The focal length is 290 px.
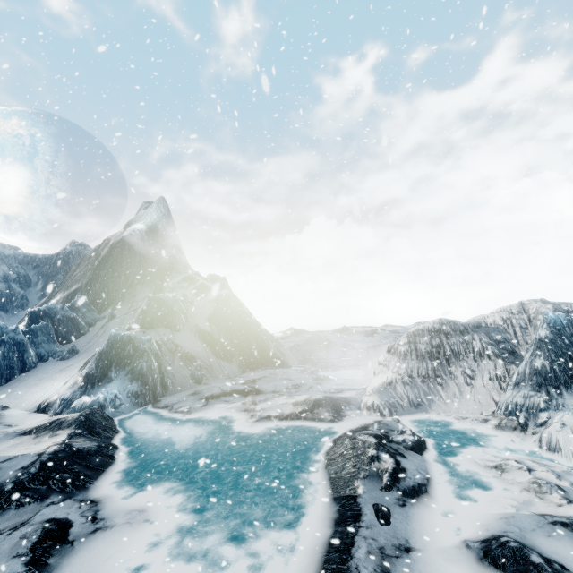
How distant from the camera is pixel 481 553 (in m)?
6.58

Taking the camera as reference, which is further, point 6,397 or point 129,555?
point 6,397

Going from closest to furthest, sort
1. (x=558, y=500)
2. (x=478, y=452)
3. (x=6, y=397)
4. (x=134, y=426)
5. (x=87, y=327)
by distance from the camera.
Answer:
(x=558, y=500) < (x=478, y=452) < (x=134, y=426) < (x=6, y=397) < (x=87, y=327)

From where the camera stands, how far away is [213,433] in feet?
53.4

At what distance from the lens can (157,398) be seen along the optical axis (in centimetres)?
2405

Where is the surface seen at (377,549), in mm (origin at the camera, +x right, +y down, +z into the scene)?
(2146, 6205, 6766)

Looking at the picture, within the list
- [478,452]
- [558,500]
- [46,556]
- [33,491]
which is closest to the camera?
[46,556]

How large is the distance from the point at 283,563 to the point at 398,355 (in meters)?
15.5

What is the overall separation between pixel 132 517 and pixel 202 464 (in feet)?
13.3

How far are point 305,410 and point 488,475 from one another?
9563mm

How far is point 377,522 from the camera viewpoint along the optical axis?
768 centimetres

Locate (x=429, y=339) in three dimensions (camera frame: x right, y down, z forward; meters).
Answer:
(10.05, 3.75, 20.16)

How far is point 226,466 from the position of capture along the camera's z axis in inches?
486

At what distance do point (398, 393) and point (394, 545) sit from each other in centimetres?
1180

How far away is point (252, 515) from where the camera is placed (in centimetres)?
905

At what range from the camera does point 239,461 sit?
12695 millimetres

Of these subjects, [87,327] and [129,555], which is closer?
[129,555]

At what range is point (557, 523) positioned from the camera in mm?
7246

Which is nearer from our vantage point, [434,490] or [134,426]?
[434,490]

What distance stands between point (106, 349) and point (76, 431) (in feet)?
37.4

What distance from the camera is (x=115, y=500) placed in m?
10.1

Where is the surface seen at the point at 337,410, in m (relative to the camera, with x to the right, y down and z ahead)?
(3.09, 7.45, 17.22)

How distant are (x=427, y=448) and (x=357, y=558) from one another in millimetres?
6956
